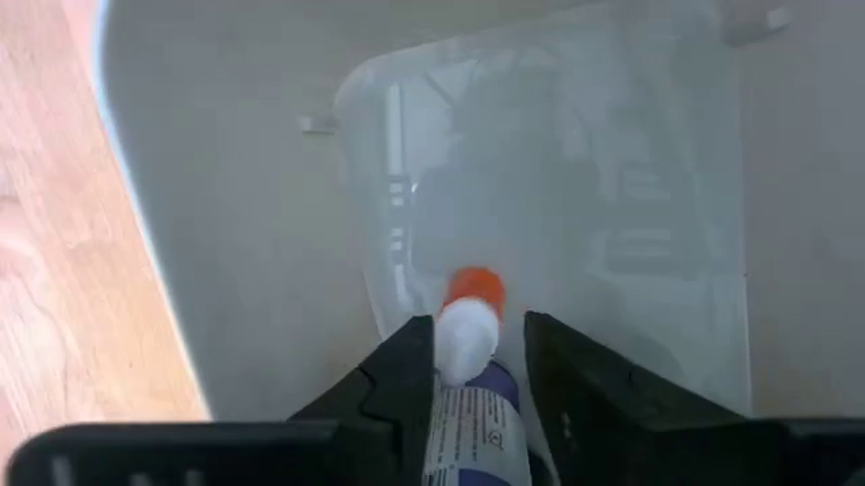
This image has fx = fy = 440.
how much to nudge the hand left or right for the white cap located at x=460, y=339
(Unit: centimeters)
left by 0.5 cm
